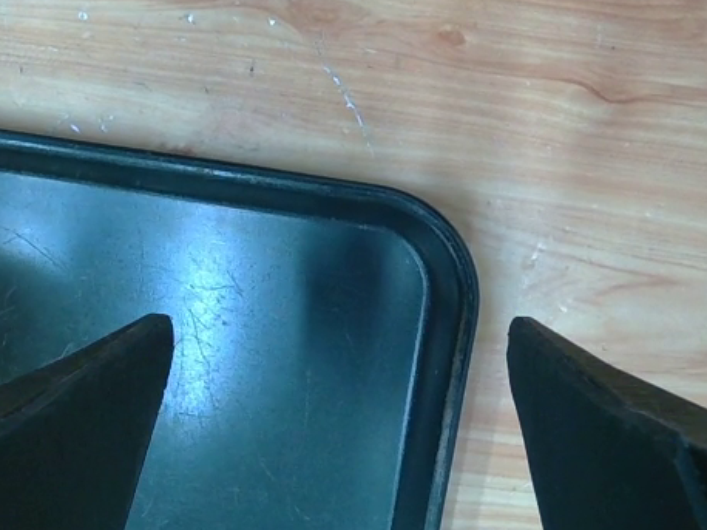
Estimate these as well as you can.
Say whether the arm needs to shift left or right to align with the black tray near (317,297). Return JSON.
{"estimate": "left"}
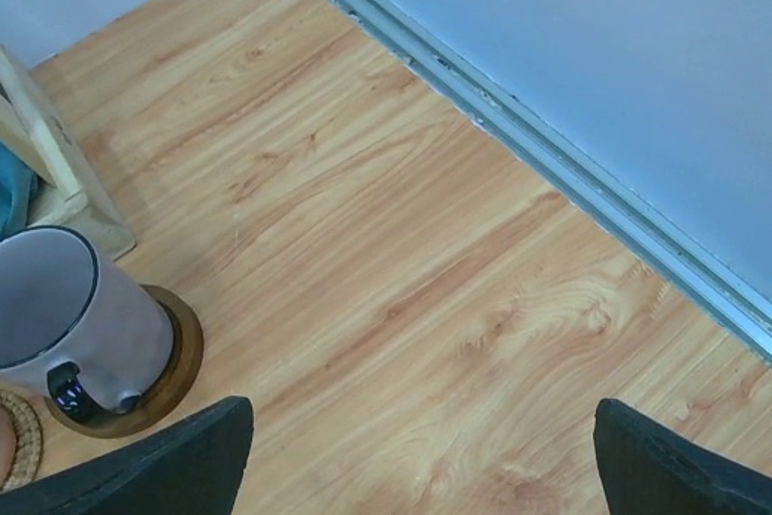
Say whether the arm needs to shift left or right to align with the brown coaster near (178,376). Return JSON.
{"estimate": "left"}
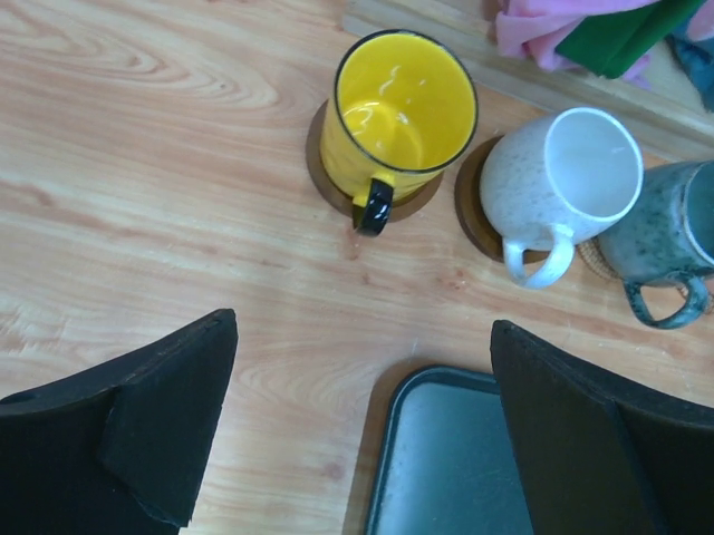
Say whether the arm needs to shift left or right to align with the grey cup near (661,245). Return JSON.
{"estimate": "right"}
